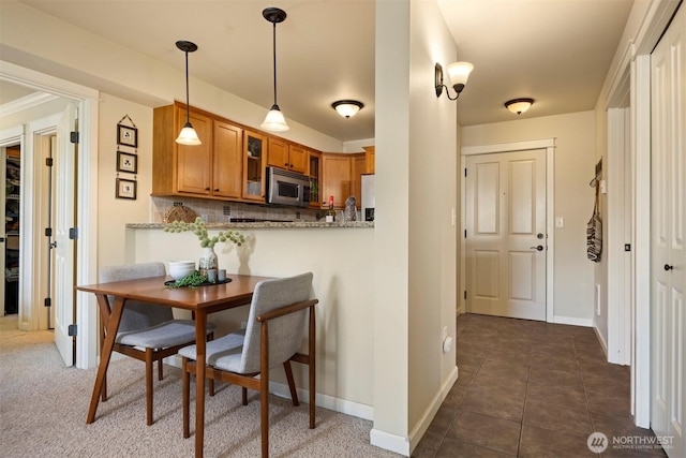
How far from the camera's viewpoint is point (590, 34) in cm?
250

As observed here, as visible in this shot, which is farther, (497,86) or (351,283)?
(497,86)

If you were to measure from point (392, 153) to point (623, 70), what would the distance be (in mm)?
1839

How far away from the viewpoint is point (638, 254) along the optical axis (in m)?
1.99

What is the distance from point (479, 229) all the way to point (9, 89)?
17.0 feet

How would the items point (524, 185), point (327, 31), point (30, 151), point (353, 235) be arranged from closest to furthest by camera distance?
point (353, 235) < point (327, 31) < point (30, 151) < point (524, 185)

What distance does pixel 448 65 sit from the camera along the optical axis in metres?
2.36

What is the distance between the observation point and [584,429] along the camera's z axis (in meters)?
1.96

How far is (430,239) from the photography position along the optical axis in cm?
208

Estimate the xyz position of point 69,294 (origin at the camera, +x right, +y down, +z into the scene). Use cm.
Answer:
(-217, 52, 288)

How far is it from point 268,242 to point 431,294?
3.55 feet

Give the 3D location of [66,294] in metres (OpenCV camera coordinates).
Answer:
(-2.20, 0.52, 2.90)

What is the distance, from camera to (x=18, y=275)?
431 cm

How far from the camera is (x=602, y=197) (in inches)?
133

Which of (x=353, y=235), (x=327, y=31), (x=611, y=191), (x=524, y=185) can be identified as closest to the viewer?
(x=353, y=235)

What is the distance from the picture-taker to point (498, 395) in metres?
2.36

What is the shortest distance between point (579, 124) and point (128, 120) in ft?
15.2

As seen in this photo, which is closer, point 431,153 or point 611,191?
point 431,153

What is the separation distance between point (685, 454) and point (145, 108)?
4.04 m

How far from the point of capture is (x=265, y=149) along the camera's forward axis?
4.17m

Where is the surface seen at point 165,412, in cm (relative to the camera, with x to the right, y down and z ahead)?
(-103, 106, 210)

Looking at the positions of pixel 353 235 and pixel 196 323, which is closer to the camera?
pixel 196 323

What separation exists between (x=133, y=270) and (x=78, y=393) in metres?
0.85
